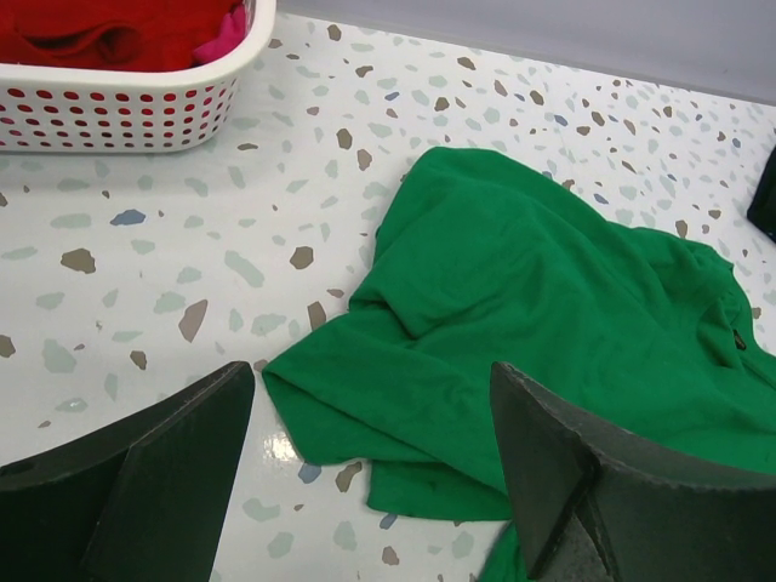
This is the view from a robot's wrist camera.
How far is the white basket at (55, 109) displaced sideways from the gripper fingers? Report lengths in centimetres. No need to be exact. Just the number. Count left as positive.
17
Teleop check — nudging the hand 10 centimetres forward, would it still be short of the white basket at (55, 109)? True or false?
true
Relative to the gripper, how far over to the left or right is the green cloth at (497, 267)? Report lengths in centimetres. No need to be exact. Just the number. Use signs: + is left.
-8
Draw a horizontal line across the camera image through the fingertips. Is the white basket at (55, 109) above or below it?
above
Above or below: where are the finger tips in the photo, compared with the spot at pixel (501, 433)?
above
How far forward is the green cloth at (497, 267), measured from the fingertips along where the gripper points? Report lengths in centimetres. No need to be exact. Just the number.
14
